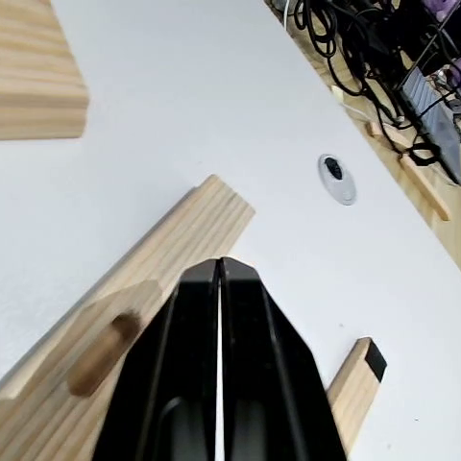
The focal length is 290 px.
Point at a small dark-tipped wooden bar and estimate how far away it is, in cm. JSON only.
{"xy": [350, 383], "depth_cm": 18.9}
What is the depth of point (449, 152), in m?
0.62
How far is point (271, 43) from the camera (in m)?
0.32
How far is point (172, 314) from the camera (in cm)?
7.3
